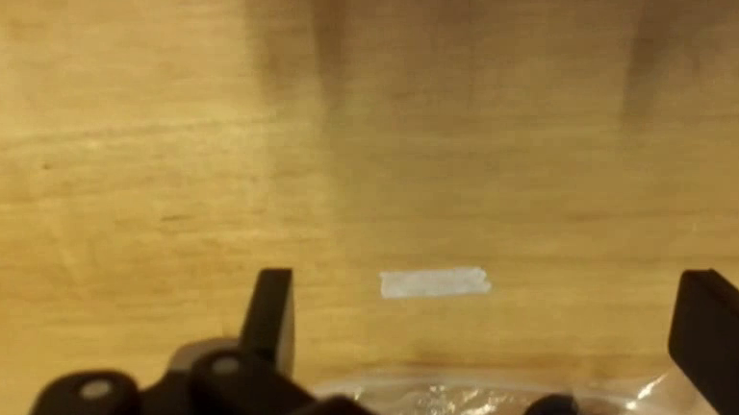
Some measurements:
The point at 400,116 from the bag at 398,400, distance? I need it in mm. Around 133 mm
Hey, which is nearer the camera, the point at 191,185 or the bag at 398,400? The point at 191,185
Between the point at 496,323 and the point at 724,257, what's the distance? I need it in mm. Around 87 mm
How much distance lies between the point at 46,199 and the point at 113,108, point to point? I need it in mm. Around 51 mm
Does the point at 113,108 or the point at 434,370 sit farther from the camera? The point at 434,370
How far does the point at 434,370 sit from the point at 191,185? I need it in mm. Around 128 mm
